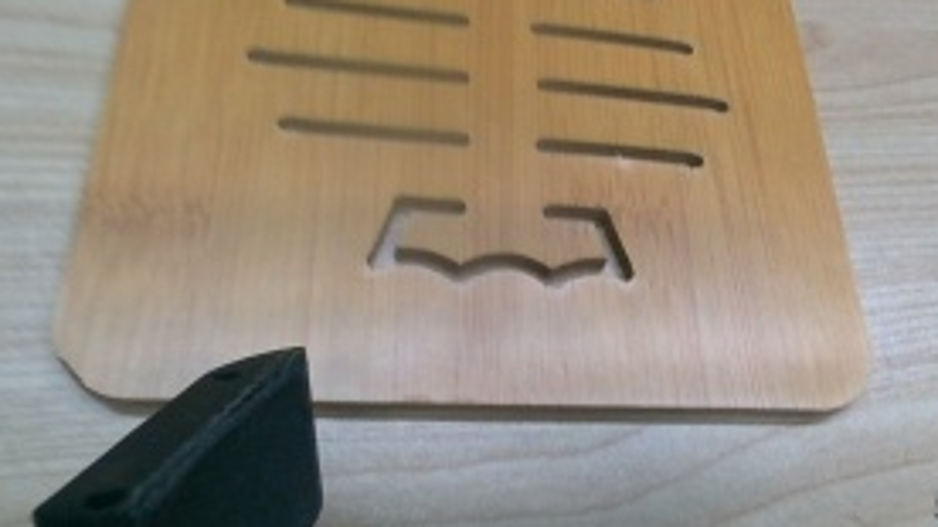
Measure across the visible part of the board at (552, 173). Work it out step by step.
Real size: about 14.1 cm
Opposite edges: (90, 173), (827, 173)
Size in pixels = 827 - 90 = 737 px
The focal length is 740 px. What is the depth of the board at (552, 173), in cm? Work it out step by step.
Distance from the camera = focal length * real size / size in pixels = 740 * 14.1 / 737 = 14.2 cm
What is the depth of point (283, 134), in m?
0.134
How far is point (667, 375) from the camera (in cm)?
13.1
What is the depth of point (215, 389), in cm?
7.9
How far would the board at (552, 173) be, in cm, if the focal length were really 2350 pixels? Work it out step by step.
Distance from the camera = focal length * real size / size in pixels = 2350 * 14.1 / 737 = 45.0 cm
